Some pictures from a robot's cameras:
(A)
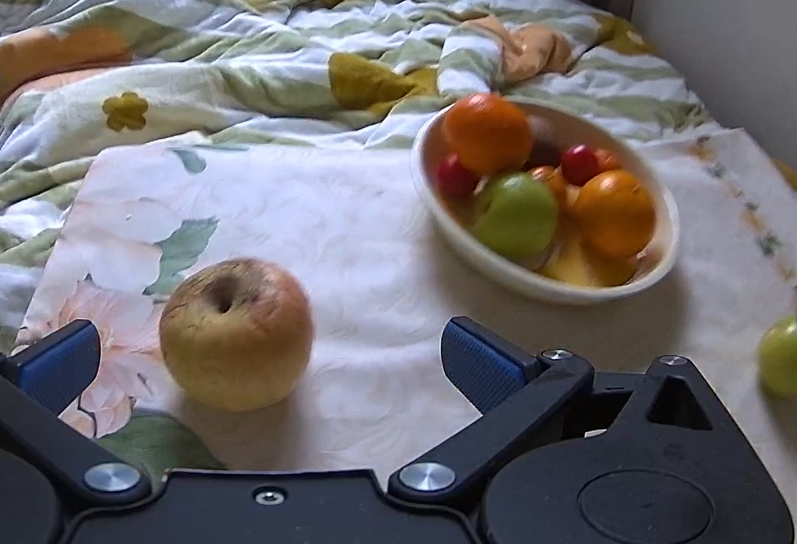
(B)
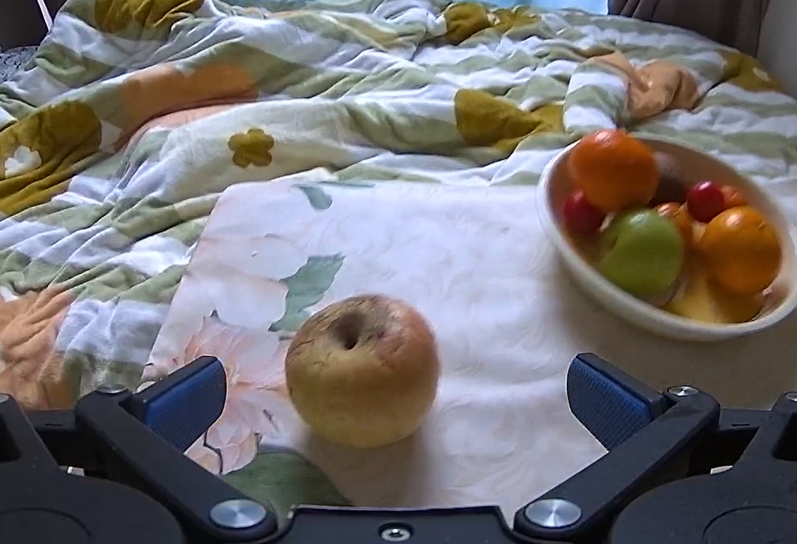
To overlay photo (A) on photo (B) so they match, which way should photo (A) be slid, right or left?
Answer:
right
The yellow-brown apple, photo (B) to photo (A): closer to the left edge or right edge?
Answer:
left edge
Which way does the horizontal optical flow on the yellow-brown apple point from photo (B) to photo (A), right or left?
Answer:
left
